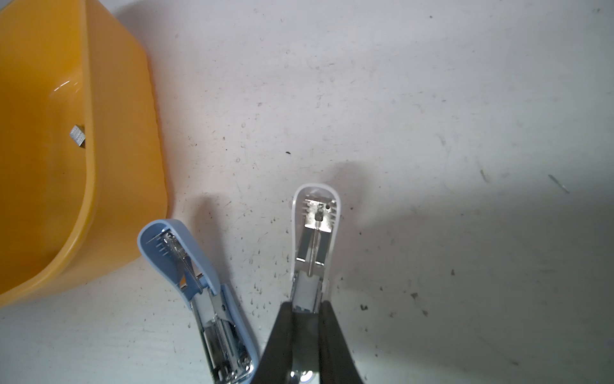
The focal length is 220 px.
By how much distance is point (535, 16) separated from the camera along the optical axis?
0.475 feet

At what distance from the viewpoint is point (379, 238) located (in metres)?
0.139

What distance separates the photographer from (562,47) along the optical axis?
137 mm

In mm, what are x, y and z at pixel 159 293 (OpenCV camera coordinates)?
(-116, 78, 170)

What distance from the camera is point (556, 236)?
118 mm

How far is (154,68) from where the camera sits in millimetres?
225

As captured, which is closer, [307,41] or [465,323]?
[465,323]

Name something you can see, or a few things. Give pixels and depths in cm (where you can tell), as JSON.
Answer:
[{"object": "white stapler", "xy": [316, 226]}, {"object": "blue stapler", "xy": [196, 292], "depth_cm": 14.4}]

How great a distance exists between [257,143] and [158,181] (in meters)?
0.086

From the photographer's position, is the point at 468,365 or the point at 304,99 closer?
the point at 468,365

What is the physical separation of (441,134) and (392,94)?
0.043 meters

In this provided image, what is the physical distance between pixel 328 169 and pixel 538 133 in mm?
129

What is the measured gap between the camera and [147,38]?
0.781 feet

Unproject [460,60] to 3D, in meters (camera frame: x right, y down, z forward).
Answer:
(0.108, -0.084, 0.151)

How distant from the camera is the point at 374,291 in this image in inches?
5.28

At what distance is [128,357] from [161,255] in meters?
0.091

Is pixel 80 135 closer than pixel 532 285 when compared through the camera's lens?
No

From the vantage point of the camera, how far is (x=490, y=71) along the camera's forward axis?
14.5cm
